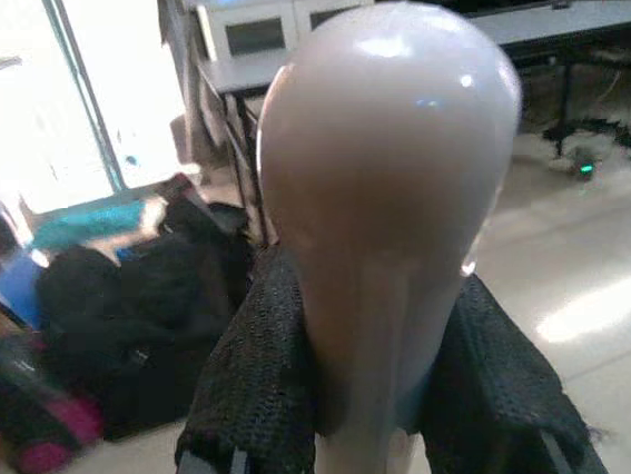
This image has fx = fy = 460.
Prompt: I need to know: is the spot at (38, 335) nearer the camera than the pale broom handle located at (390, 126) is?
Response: no

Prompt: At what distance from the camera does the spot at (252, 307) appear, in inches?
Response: about 2.7 inches

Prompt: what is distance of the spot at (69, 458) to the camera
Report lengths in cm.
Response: about 97.9 centimeters

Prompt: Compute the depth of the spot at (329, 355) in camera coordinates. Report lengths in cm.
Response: about 6.3 centimeters

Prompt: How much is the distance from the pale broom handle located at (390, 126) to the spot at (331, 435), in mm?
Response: about 49 millimeters

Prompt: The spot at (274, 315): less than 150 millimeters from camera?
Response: yes

